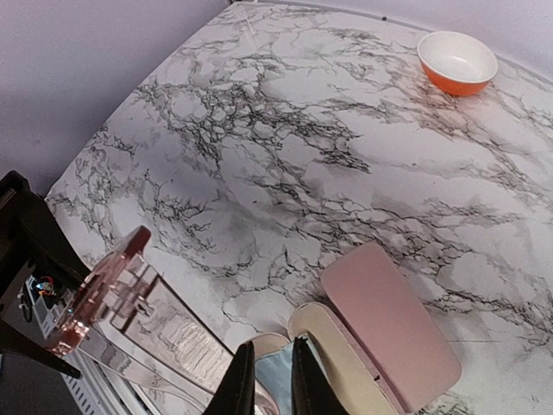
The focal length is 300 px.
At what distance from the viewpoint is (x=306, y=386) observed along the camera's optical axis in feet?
0.221

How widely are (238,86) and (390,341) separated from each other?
0.438 meters

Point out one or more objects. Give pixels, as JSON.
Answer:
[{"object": "sunglasses", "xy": [104, 294]}]

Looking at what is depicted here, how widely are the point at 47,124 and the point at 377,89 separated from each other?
2.169ft

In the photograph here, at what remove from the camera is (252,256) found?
0.338m

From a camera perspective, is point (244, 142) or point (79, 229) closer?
point (244, 142)

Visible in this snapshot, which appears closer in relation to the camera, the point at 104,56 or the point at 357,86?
the point at 357,86

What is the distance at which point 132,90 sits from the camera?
0.650 meters

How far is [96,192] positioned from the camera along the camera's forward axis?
48.2 centimetres

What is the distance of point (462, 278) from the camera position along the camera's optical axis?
0.836ft

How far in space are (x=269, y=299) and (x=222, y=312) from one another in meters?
0.056

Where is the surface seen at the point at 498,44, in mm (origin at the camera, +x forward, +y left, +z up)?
(357, -399, 279)

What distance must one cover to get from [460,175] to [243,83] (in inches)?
14.49

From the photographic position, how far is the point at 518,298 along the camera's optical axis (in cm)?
22.3

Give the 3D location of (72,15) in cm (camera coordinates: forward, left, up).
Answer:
(44.0, 41.2, 39.6)

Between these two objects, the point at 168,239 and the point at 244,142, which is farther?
the point at 244,142

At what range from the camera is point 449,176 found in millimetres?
305

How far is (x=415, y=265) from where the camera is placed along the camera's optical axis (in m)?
0.278
